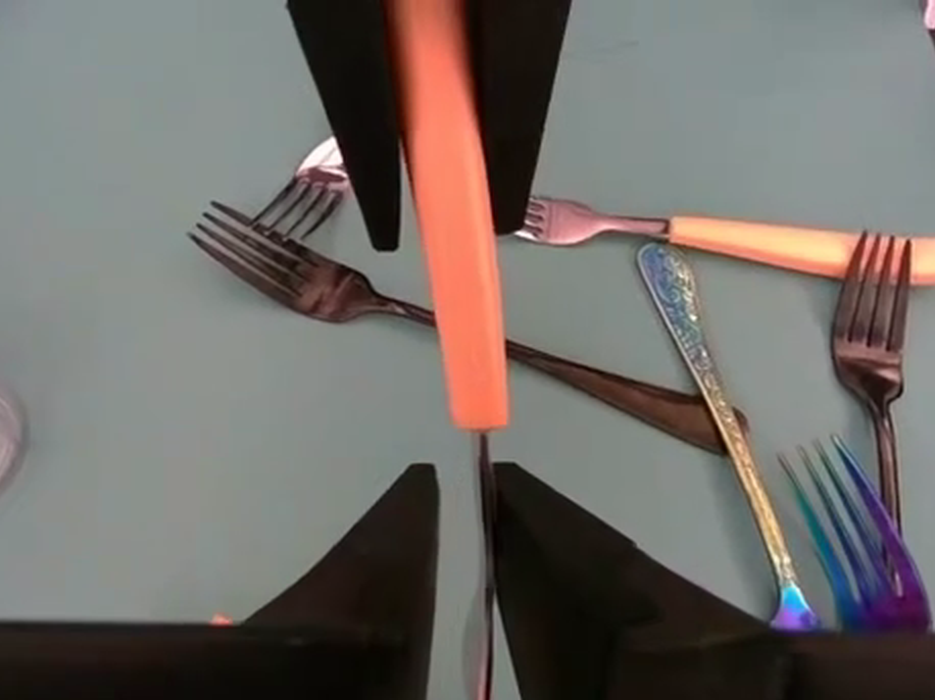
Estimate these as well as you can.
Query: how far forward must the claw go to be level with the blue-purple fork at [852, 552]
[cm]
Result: It's 8.0 cm.
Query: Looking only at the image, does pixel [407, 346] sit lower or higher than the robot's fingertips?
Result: In the image, pixel [407, 346] appears higher than the robot's fingertips.
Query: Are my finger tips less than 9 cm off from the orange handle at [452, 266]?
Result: yes
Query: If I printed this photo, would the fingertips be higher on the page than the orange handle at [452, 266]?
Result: No.
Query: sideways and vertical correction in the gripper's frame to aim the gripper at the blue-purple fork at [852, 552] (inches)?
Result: The gripper should go 5.3 in to the right and 2.7 in down.
